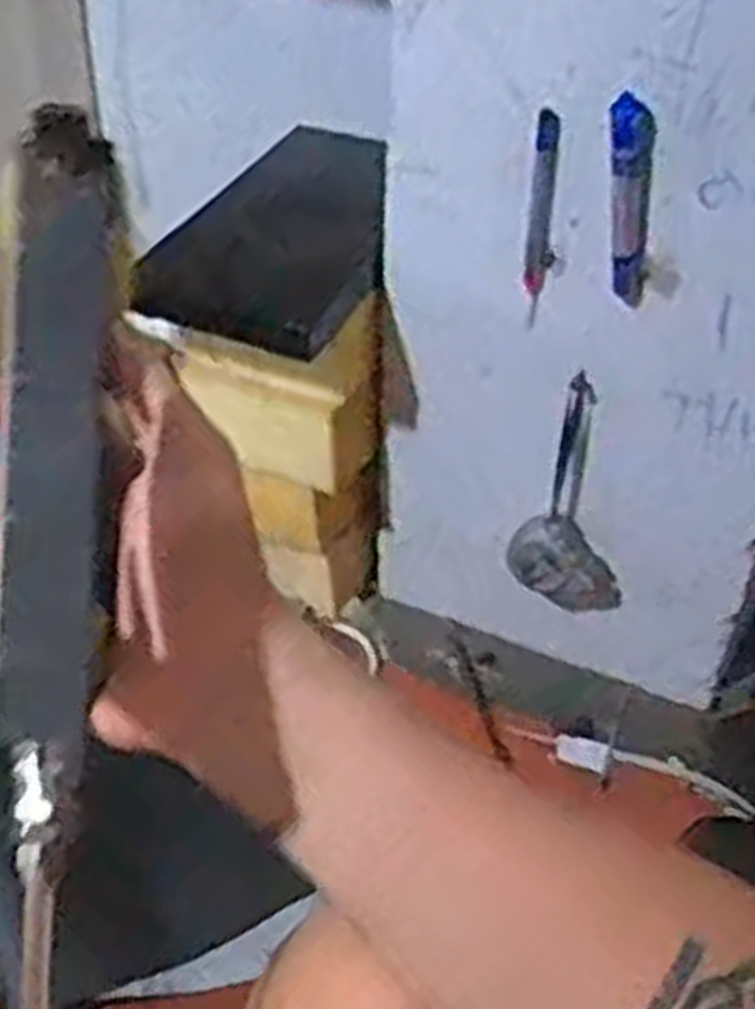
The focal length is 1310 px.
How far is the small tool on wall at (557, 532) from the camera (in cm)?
103.7
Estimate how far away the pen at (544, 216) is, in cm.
91.0
